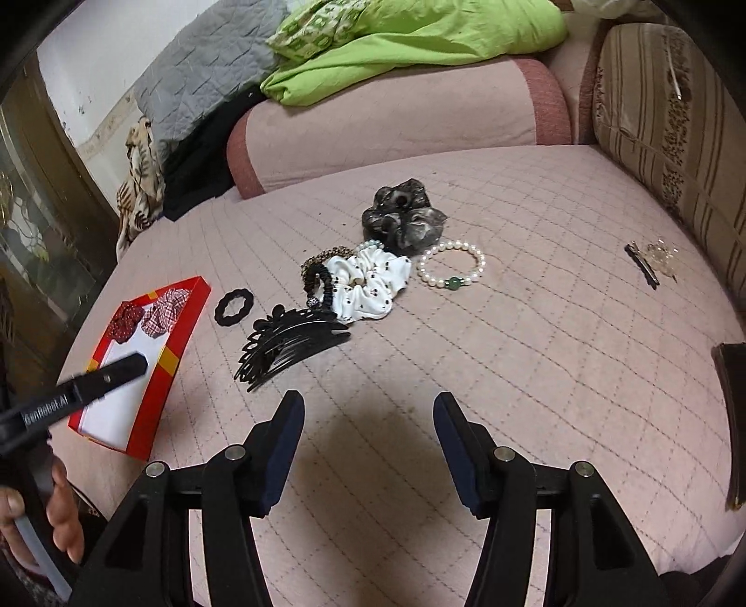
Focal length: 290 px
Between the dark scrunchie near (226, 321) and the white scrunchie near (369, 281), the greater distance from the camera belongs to the dark scrunchie.
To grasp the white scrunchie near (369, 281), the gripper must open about 6.8cm.
